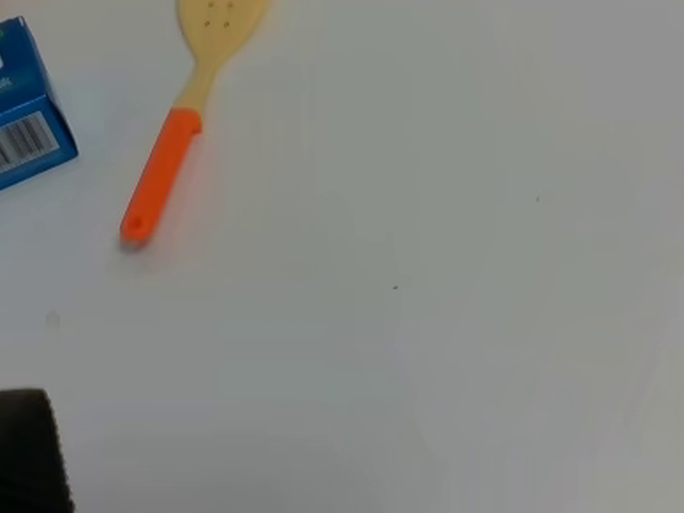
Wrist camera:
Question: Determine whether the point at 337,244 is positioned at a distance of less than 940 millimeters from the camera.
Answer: Yes

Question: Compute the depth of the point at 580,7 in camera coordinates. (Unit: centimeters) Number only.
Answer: 54.2

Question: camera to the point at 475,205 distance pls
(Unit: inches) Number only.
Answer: 18.7

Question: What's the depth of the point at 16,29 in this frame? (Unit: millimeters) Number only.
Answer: 467

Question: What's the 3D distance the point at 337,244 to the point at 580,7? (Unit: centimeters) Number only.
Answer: 18.7

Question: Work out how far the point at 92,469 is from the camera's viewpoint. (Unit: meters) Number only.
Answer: 0.418

